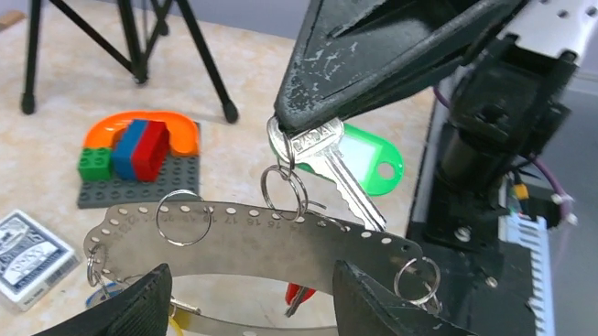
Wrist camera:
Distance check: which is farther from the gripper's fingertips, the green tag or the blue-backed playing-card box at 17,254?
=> The blue-backed playing-card box.
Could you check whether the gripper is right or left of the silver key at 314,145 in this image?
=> Left.
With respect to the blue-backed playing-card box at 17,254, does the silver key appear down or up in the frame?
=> Up.
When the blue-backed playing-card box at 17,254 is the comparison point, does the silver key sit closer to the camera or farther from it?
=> Closer.
